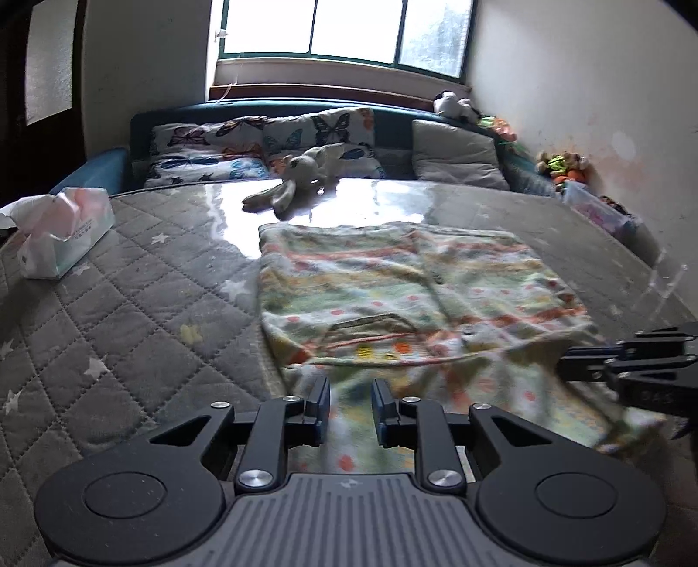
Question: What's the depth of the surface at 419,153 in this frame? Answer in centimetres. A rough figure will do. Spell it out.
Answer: One hundred seventy-two centimetres

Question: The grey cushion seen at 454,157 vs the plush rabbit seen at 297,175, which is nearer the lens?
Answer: The plush rabbit

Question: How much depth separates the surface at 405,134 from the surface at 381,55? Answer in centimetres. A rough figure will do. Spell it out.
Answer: Thirty-five centimetres

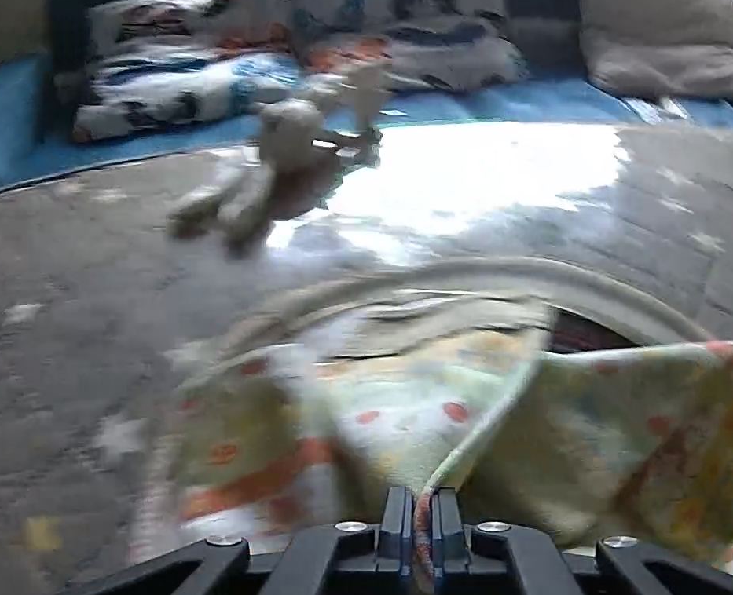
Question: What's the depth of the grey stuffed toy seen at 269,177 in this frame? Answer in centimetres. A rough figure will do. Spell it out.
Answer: Thirty-nine centimetres

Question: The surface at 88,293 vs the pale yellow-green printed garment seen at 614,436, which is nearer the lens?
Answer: The pale yellow-green printed garment seen at 614,436

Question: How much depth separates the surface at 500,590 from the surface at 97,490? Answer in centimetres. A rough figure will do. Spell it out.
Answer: Fourteen centimetres

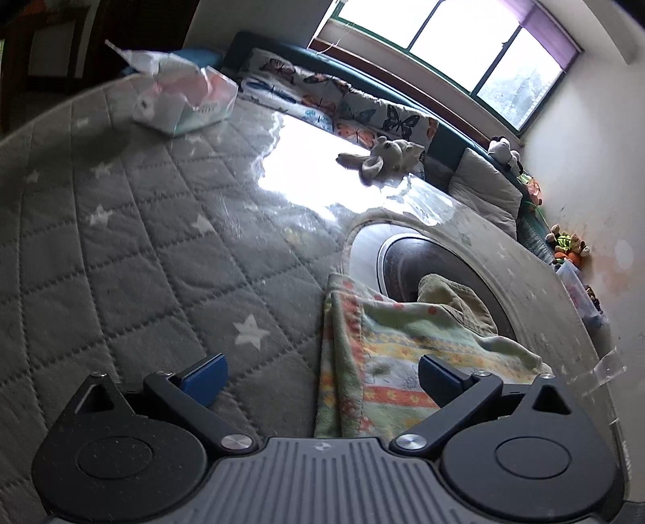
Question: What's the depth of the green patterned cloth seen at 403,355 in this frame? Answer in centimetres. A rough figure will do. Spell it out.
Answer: Twenty-one centimetres

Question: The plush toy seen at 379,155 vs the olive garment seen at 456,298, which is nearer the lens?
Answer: The olive garment

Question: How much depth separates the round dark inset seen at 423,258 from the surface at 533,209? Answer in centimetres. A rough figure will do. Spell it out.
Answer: One hundred forty-seven centimetres

